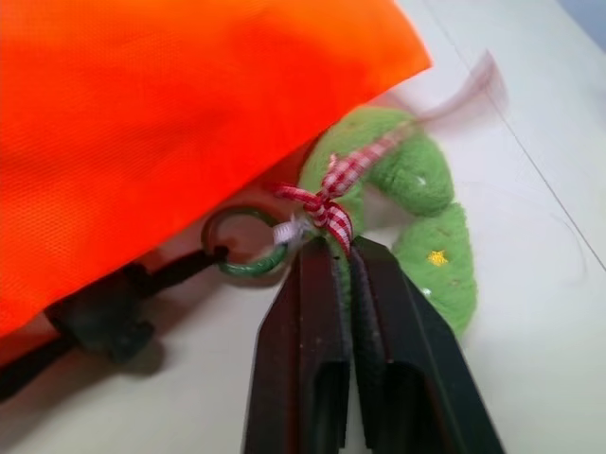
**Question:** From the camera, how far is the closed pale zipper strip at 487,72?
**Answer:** not found

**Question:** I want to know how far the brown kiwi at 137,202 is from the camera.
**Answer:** not visible

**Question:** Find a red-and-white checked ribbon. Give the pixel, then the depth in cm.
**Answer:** 327,202, 9.1 centimeters

